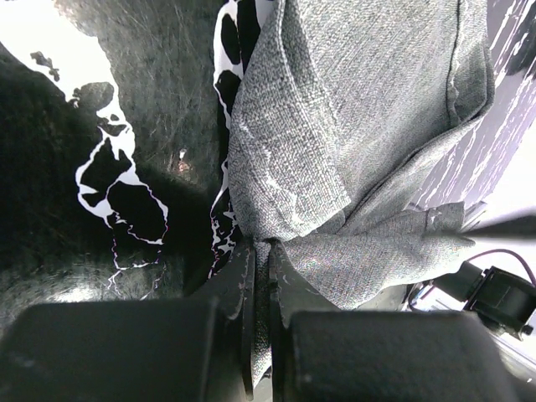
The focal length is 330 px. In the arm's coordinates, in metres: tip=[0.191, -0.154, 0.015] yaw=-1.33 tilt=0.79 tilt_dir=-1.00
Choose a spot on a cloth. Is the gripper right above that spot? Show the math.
Cloth: pixel (360, 91)
Where the gripper would land: (251, 236)
Error right in the image ≈ 0.068 m
Error up in the image ≈ 0.055 m
Image right, in the arm's axes = (cos(yaw), sin(yaw)) = (cos(-1.33), sin(-1.33)) = (0.238, -0.971)
Image up, in the arm's axes = (-sin(yaw), cos(yaw)) = (0.971, 0.238)
Move = error right × image right + error up × image up = 0.068 × (0.238, -0.971) + 0.055 × (0.971, 0.238) = (0.070, -0.053) m
Goal = tip + move = (0.191, -0.154) + (0.070, -0.053) = (0.261, -0.207) m
Length of the move = √(0.070² + (-0.053)²) = 0.088 m
Lined up (within 0.02 m)? 0.088 ≥ 0.02, so no
